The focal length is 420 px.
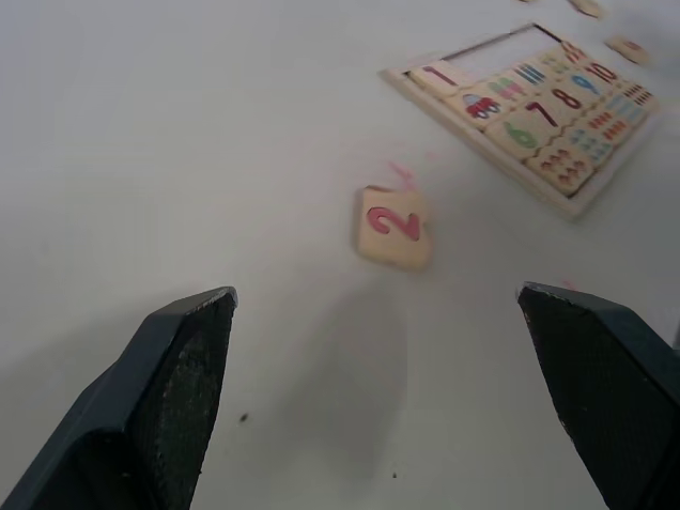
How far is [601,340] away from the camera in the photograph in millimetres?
72

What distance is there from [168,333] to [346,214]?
4.17 inches

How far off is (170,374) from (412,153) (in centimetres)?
16.3

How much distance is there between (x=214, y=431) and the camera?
0.352 feet

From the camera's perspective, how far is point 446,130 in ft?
0.720

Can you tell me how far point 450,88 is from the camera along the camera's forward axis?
0.782 feet

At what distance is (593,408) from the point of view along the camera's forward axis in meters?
0.074

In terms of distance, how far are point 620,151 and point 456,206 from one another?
14.1 cm

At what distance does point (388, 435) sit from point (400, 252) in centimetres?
6.7

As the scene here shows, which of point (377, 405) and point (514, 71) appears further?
point (514, 71)

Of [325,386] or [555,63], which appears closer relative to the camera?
[325,386]

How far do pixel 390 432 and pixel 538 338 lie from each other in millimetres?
52

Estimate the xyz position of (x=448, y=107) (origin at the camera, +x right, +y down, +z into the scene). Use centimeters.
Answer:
(5.9, -8.0, 22.8)

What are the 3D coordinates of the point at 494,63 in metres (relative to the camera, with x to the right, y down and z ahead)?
(0.102, -0.126, 0.275)

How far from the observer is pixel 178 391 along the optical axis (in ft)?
0.219

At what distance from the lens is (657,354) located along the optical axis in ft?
0.210

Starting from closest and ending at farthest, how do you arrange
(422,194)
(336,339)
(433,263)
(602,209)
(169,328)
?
(169,328) → (336,339) → (433,263) → (422,194) → (602,209)

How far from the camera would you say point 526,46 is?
30.8 cm

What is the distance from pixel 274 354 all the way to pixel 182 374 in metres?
0.058

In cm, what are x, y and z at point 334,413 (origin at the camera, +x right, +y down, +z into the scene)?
(-0.2, 4.5, 12.0)

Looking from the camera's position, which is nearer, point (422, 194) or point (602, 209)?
point (422, 194)

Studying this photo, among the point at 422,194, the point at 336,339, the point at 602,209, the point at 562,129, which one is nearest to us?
the point at 336,339

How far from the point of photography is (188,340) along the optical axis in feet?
0.238
